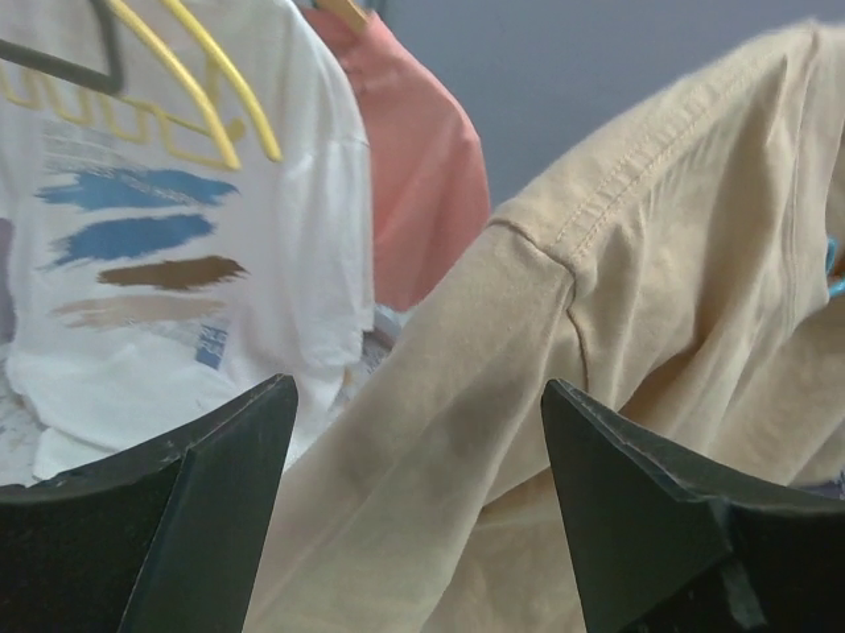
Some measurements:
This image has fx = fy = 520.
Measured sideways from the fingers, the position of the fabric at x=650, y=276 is 77 millimeters to the right.
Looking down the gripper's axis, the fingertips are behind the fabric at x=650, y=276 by 38 millimeters.
